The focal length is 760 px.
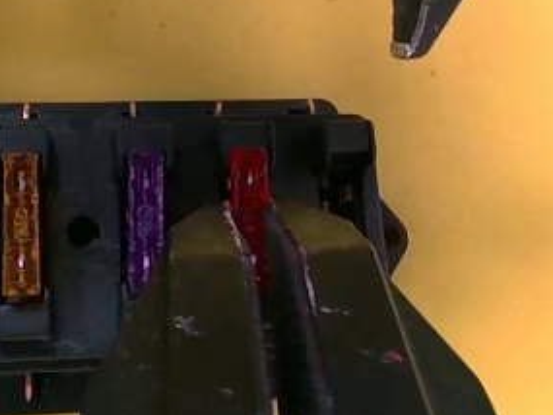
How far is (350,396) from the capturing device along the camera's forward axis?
0.06 metres

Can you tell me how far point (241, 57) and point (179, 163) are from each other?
0.03 m

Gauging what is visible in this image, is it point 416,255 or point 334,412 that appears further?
point 416,255

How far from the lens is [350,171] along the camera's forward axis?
121mm

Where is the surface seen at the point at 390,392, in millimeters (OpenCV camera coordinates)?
(9, 15, 65)

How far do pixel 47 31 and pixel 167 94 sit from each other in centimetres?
2.4

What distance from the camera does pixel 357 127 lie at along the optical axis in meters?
0.12

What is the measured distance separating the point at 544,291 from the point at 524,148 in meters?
0.03

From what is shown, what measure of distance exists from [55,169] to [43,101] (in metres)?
0.01

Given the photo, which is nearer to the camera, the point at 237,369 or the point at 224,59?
the point at 237,369

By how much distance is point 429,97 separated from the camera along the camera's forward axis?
0.469 ft

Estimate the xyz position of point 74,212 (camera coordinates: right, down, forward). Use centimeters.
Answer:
(-3.0, 0.1, 11.0)

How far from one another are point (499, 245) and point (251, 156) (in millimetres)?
53

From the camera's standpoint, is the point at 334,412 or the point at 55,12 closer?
the point at 334,412

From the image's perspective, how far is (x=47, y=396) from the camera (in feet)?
0.37

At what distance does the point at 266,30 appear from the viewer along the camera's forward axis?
5.50 inches

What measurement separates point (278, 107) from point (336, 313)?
6.2 centimetres

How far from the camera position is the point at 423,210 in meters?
0.14

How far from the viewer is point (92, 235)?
11.1 cm

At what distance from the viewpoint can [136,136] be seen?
0.375ft

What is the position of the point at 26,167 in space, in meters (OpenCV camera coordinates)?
(-0.036, -0.006, 0.106)
